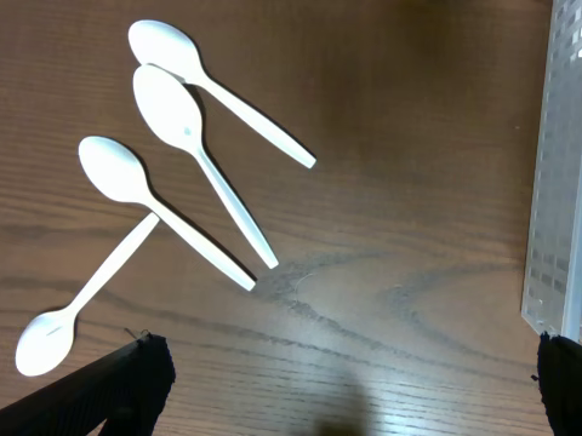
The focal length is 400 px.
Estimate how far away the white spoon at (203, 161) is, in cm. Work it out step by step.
Physical size ~ 17.3 cm
Endpoints: (140, 67), (274, 266)
Size in the image = sqrt((274 - 140)**2 + (266 - 67)**2) = 240 px
Depth = focal length * physical size / size in the image = 400 * 17.3 / 240 = 28.8 cm
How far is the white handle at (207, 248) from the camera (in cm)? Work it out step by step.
Physical size ~ 10.0 cm
Endpoints: (149, 199), (253, 287)
Size in the image = sqrt((253 - 149)**2 + (287 - 199)**2) = 136 px
Depth = focal length * physical size / size in the image = 400 * 10.0 / 136 = 29.4 cm
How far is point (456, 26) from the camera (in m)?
0.28
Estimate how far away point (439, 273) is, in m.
0.29
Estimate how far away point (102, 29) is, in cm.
28.6
